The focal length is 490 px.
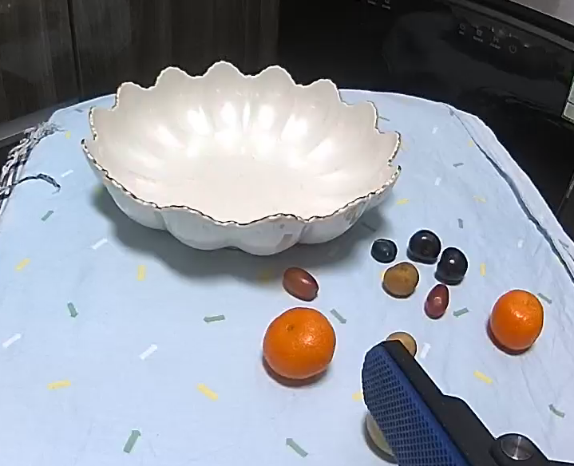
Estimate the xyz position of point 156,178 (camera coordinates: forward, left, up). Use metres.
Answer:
(0.452, 0.124, 0.052)

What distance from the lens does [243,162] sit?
492 mm

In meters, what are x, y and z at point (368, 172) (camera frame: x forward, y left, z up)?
(0.455, -0.078, 0.055)

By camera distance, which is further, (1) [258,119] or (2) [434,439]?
(1) [258,119]

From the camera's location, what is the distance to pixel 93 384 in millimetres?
282

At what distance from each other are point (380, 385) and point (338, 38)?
2.566ft

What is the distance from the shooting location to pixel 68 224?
39.1cm

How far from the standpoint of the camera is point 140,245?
1.270ft

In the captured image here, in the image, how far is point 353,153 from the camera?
485mm

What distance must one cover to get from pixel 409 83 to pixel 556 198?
11.58 inches

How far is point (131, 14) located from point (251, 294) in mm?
530

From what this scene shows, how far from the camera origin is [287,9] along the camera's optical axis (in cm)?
83.7

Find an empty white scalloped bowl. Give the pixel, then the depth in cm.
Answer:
[239,171], 47.9 cm

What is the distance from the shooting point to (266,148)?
522 mm

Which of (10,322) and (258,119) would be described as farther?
(258,119)

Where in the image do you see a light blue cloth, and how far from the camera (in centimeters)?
[135, 427], 26.5 centimeters

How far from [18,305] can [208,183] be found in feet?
0.69

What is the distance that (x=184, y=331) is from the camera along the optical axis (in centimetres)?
32.9

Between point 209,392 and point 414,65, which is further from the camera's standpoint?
point 414,65
